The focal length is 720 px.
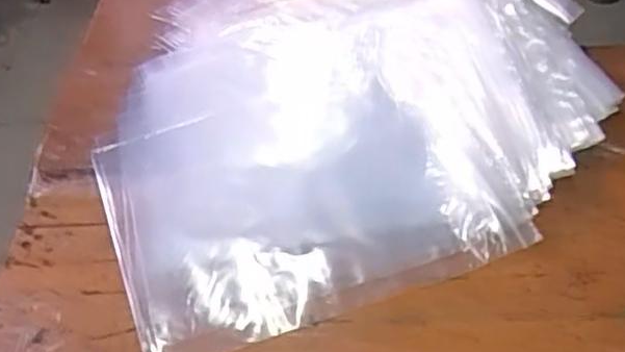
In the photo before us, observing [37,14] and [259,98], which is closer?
[259,98]

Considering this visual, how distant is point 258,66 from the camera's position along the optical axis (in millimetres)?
798

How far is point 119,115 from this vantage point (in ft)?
2.56

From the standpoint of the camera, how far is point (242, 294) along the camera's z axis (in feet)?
2.07

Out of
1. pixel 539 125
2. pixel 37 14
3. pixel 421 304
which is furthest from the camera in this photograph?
pixel 37 14

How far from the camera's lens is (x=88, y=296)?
0.63 m

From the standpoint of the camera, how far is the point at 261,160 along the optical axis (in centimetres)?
74.2

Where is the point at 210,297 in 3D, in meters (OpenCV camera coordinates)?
(-0.089, 0.105, 0.628)

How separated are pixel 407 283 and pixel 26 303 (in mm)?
333

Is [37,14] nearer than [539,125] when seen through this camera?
No

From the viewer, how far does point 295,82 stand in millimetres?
778

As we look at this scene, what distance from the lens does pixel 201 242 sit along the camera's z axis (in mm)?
656

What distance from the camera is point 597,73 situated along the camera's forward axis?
2.597ft

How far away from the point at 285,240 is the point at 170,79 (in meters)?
0.26

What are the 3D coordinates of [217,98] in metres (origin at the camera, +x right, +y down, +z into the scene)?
(-0.103, -0.084, 0.782)

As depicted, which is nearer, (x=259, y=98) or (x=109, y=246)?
(x=109, y=246)

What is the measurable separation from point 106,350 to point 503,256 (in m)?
0.35

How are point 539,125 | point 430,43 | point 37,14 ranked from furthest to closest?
point 37,14
point 430,43
point 539,125

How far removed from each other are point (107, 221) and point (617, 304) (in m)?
0.46

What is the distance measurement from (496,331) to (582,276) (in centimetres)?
9.8

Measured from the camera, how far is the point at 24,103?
1.91 metres

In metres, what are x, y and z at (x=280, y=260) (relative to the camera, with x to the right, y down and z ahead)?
(-0.029, 0.075, 0.646)

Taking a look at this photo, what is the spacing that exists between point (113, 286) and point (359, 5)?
44.7cm
